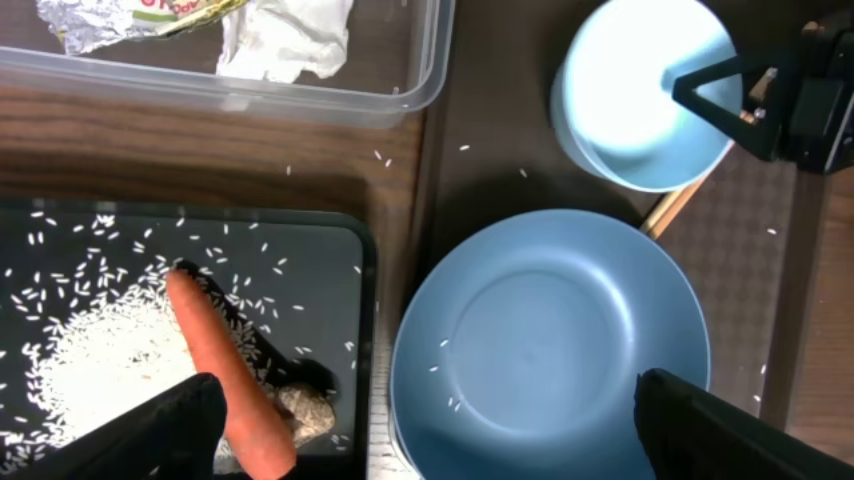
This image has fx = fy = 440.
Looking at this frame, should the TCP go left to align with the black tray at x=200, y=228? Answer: Yes
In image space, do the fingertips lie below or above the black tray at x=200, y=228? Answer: Below
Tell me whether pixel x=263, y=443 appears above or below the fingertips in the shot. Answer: Below
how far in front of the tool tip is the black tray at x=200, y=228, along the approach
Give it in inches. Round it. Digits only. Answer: 7
